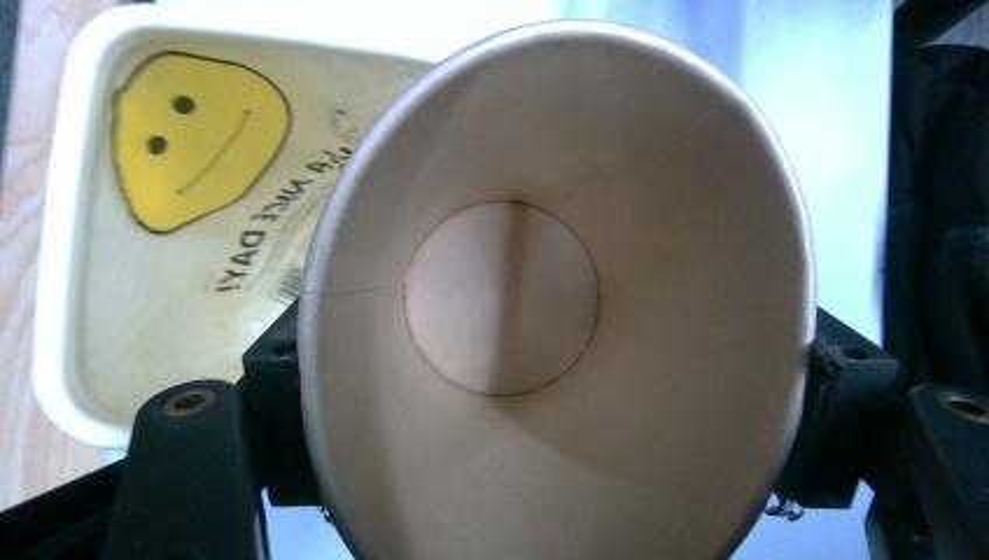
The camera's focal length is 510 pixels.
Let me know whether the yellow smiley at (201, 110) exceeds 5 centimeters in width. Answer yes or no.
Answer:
Yes.
